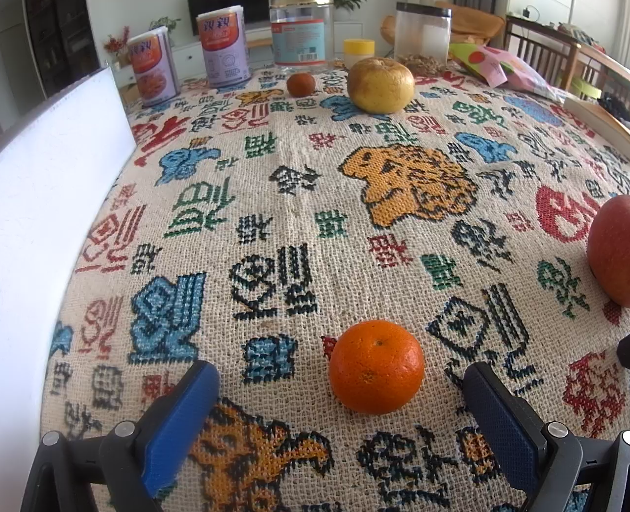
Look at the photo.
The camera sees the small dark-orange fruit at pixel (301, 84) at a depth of 11.7 inches.
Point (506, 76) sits 13.6 inches from the camera.
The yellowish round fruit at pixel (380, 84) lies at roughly 9.2 inches from the camera.
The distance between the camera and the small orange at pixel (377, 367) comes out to 3.5 inches.
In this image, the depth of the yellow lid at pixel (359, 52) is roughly 14.5 inches.
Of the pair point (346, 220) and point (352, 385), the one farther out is point (346, 220).
